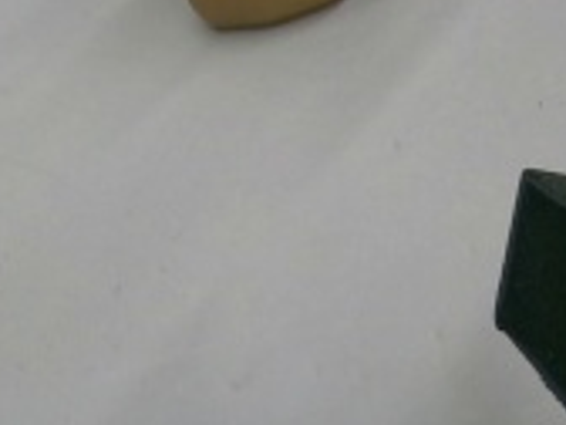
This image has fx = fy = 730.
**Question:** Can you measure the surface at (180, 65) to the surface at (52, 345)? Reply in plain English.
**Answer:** Around 12.0 centimeters.

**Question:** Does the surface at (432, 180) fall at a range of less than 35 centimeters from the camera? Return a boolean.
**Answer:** true

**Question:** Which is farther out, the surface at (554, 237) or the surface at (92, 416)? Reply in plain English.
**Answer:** The more distant is the surface at (92, 416).

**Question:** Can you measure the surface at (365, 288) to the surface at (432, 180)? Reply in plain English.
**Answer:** Somewhere around 3.6 centimeters.

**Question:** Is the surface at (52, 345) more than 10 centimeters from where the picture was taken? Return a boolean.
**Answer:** true

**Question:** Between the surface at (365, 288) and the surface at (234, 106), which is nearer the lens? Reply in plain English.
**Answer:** It's the surface at (365, 288).

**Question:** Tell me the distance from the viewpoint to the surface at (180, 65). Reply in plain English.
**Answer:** 26.7 centimeters or so.

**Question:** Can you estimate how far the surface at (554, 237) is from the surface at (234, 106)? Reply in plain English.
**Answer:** Looks like 15.4 centimeters.

